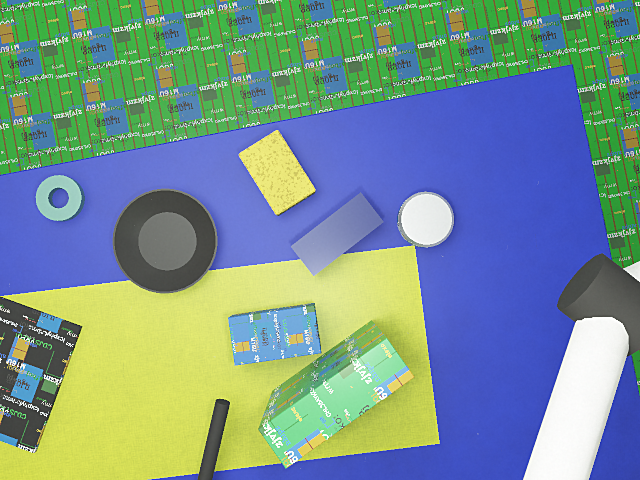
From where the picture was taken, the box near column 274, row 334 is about four feet away.
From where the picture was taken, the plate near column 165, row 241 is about four feet away.
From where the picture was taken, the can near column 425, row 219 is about four feet away.
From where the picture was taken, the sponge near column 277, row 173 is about four feet away.
